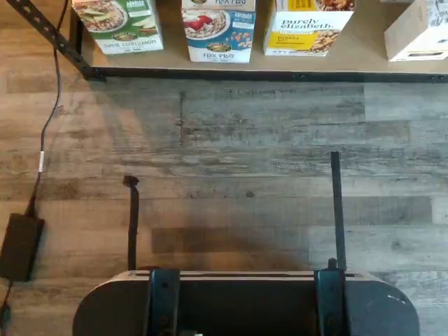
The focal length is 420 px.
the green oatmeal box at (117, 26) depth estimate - 77.2 cm
